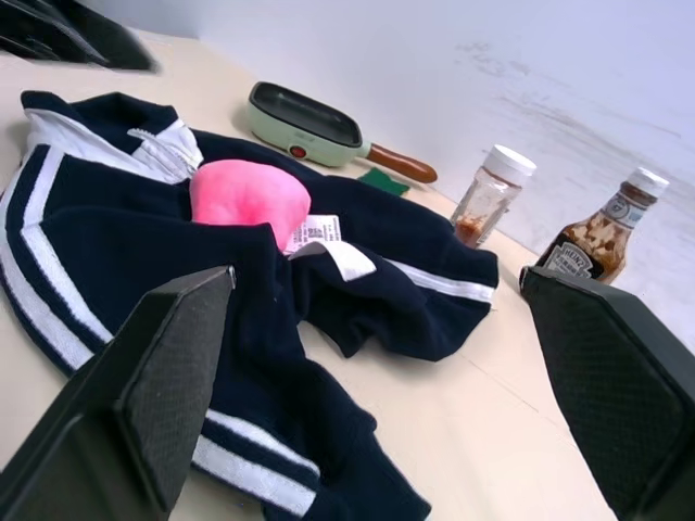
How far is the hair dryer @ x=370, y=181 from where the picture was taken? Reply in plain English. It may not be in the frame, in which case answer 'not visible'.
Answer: not visible
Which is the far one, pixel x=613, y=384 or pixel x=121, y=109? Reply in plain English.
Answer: Pixel x=121, y=109 is the farther one.
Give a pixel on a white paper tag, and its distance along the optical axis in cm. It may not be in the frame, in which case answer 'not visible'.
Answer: x=314, y=230, 37.2 cm
